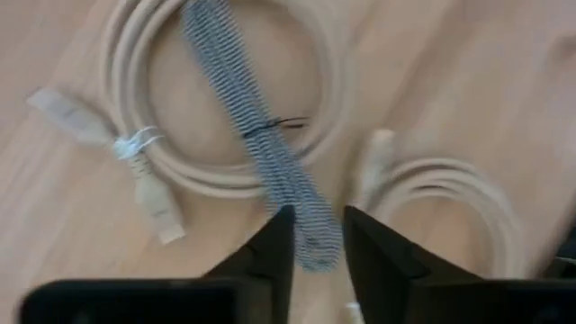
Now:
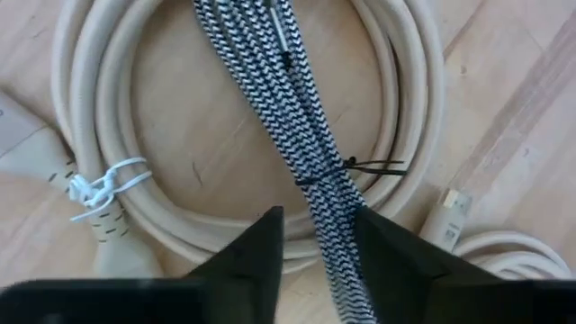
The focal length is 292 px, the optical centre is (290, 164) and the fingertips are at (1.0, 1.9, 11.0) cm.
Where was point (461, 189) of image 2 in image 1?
[388, 127]
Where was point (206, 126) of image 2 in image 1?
[195, 106]
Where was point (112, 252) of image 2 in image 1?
[144, 184]
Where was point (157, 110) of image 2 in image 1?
[163, 97]
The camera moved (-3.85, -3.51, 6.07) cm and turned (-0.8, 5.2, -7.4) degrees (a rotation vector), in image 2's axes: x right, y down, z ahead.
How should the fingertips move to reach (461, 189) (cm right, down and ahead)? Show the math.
In image 1: (388, 127)
Lens distortion: small
Without the rotation = (388, 127) rotated by (0.8, -5.2, 7.4) degrees = (364, 135)
Disparity in x = 364 - 461 = -97 px
Pixels from centre = 364 - 290 = 74 px
Depth = (focal length * move right - pixels from centre * move ahead) / disparity = (292 * (-3.85) - 74 * 6.07) / (-97) = (-1124.2 - 449.18) / (-97) = -1573.38 / (-97) = 16.2 cm
Right of the camera = (x - centre x) * depth / focal length = (461 - 290) * 16.2 / 292 = 9.5 cm
Down from the camera = (y - centre y) * depth / focal length = (189 - 164) * 16.2 / 292 = 1.4 cm
Offset = (right, down, depth) - fingertips = (9.5, 1.4, 16.2) - (1.0, 1.9, 11.0) = (8.5, -0.5, 5.2) cm
Is that point where the fingertips would close? no
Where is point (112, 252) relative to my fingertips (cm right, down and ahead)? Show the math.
In image 1: (144, 184)
Lens distortion: small
Without the rotation = (144, 184) rotated by (0.8, -5.2, 7.4) degrees = (108, 159)
Disparity in y = 159 - 252 = -93 px
Pixels from centre = 159 - 164 = -5 px
Depth = (focal length * move down - pixels from centre * move ahead) / disparity = (292 * (-3.51) - (-5) * 6.07) / (-93) = (-1024.92 - (-30.35)) / (-93) = -994.57 / (-93) = 10.7 cm
Right of the camera = (x - centre x) * depth / focal length = (112 - 290) * 10.7 / 292 = -6.5 cm
Down from the camera = (y - centre y) * depth / focal length = (252 - 164) * 10.7 / 292 = 3.2 cm
Offset = (right, down, depth) - fingertips = (-6.5, 3.2, 10.7) - (1.0, 1.9, 11.0) = (-7.5, 1.3, -0.3) cm
Is that point where the fingertips would close? no
